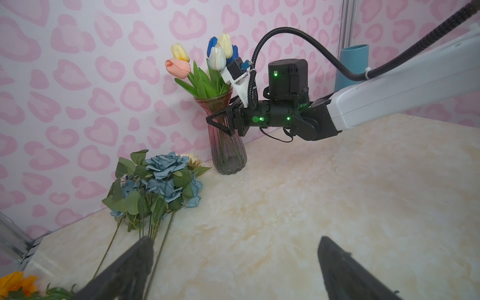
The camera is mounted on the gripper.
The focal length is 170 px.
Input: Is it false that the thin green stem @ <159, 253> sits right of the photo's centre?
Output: yes
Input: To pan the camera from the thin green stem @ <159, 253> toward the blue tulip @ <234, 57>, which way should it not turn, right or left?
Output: left
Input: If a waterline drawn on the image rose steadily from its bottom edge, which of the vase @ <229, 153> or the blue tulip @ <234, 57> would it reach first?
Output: the vase
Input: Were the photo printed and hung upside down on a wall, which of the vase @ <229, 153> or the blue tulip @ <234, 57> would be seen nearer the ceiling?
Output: the vase
